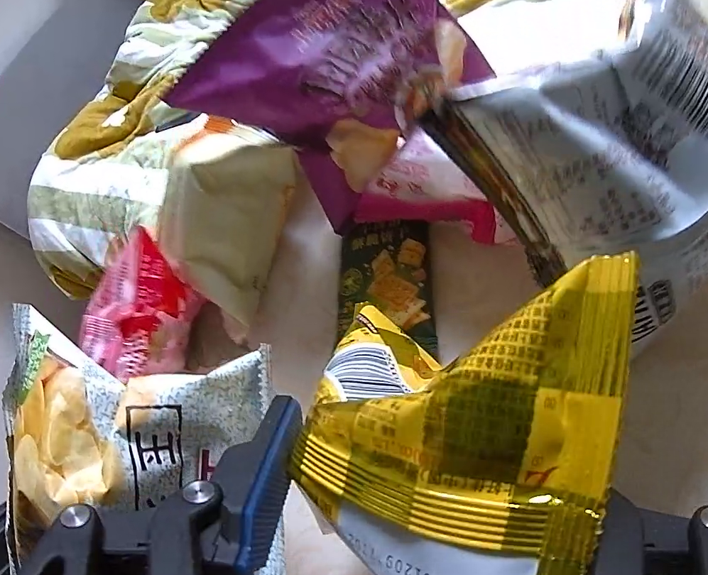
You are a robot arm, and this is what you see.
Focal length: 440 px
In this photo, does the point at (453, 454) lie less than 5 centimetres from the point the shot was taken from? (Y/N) N.
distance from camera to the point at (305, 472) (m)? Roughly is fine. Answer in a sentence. Along the camera's viewing axis, the point at (305, 472) is 0.10 metres out.
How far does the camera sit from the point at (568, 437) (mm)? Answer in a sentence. From the viewpoint of this photo, the point at (568, 437) is 58 millimetres away.
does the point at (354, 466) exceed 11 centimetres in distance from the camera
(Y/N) N.
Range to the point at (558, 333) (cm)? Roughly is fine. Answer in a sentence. The z-distance from the camera to the point at (558, 333) is 6 centimetres.
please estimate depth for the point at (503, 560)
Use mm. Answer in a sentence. The z-distance from the camera to the point at (503, 560) is 60 millimetres.
